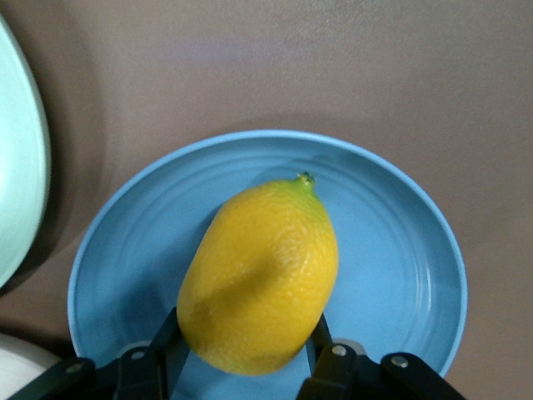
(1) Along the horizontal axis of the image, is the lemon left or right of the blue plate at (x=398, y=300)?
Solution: left
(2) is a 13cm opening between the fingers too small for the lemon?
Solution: no
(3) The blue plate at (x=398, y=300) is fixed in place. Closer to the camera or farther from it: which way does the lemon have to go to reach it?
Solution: farther
